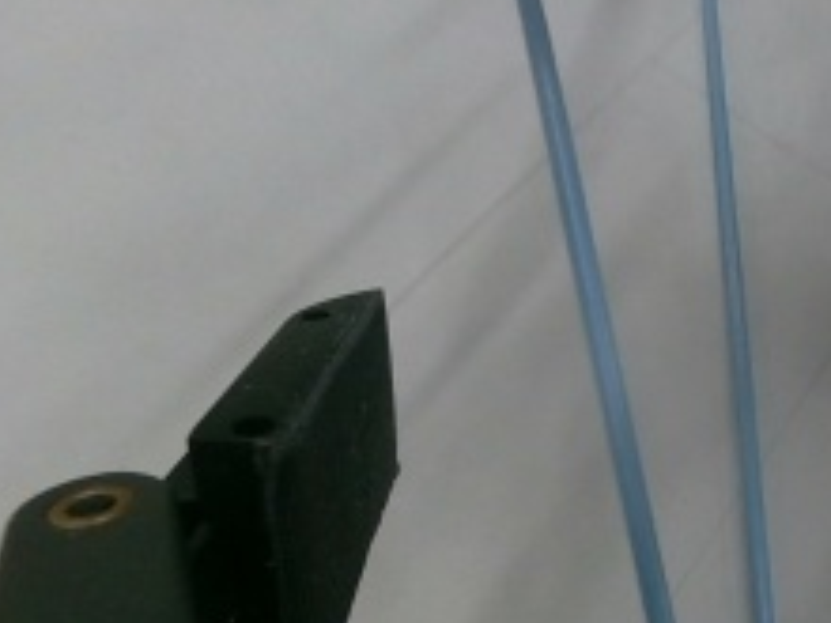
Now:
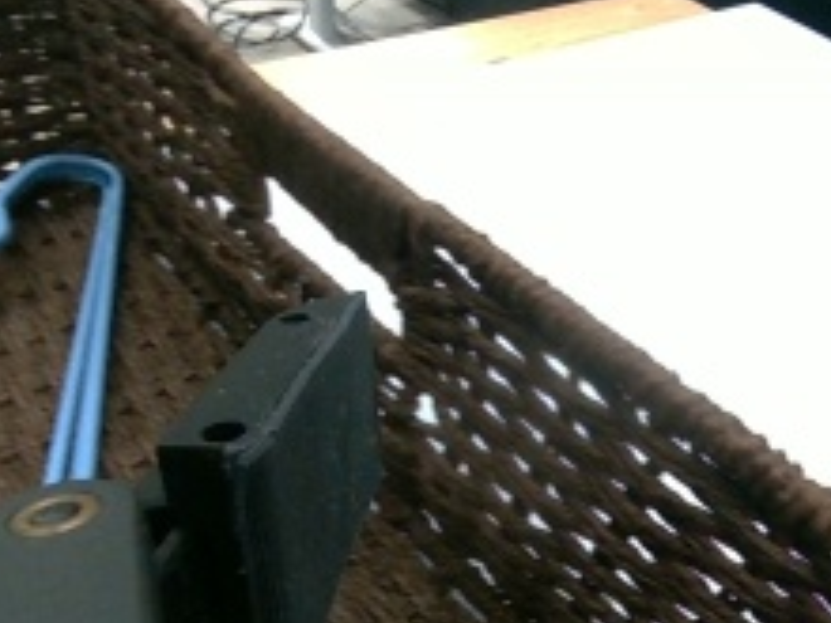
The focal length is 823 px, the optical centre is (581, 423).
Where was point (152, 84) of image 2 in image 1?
out of view
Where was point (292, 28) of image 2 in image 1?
out of view
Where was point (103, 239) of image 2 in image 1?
out of view
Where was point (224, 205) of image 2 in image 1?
out of view
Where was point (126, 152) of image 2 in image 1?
out of view
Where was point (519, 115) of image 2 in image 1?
out of view
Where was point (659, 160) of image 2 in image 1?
out of view
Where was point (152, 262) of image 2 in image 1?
out of view
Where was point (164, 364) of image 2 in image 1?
out of view
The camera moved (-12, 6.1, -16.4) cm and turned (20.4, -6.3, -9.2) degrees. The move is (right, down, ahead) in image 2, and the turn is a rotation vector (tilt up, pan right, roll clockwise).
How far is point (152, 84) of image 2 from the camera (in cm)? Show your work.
Match in image 1: out of view, so can't triangulate
Estimated depth: about 28.3 cm
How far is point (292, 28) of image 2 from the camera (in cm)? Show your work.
Match in image 1: out of view, so can't triangulate
Estimated depth: about 190.1 cm
